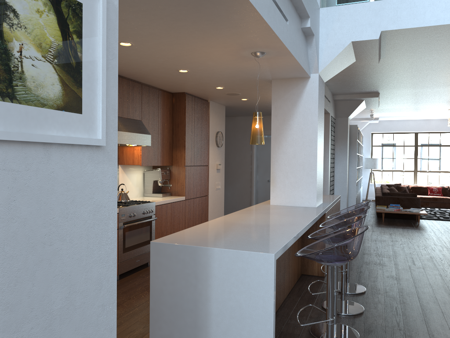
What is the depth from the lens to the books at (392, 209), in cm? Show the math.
Edge pixels: (385, 209), (401, 209)
Physical size parallel to the image plane ≈ 39.1 cm
Size in the image = 401 − 385 = 16 px
Focal length ≈ 390 px
Depth = focal length × physical size / size in the image = 390 × 39.1 / 16 = 953.1 cm
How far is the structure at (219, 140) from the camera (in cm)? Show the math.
Edge pixels: (219, 131), (219, 147)
Physical size parallel to the image plane ≈ 30.8 cm
Size in the image = 147 − 131 = 16 px
Depth = focal length × physical size / size in the image = 390 × 30.8 / 16 = 750.8 cm
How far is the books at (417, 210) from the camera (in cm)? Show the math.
Edge pixels: (409, 209), (423, 209)
Physical size parallel to the image plane ≈ 35.1 cm
Size in the image = 423 − 409 = 14 px
Depth = focal length × physical size / size in the image = 390 × 35.1 / 14 = 977.8 cm
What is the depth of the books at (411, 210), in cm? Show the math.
Edge pixels: (402, 209), (420, 210)
Physical size parallel to the image plane ≈ 44.5 cm
Size in the image = √((420 − 402)² + (210 − 209)²) = 18 px
Depth = focal length × physical size / size in the image = 390 × 44.5 / 18 = 964.2 cm
